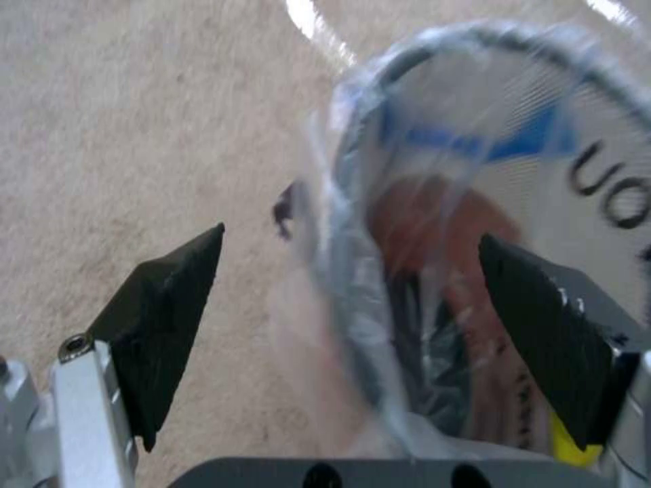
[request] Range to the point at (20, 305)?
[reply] It's about 36.3 cm away.
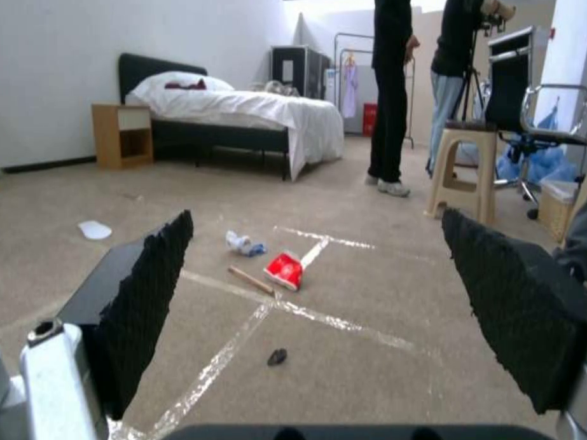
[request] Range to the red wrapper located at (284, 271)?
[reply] It's about 119.6 cm away.
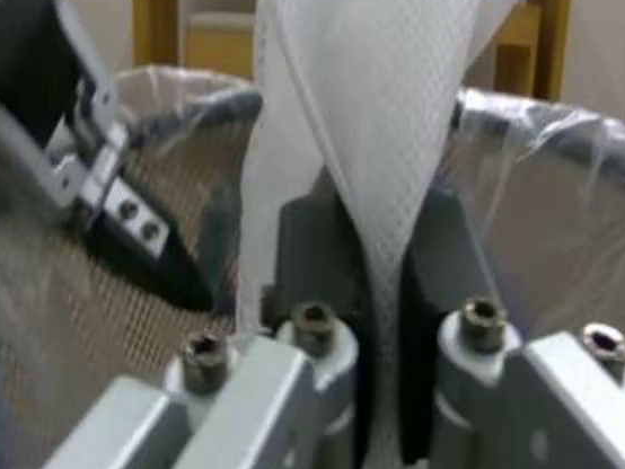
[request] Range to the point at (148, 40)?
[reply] It's about 179.6 cm away.
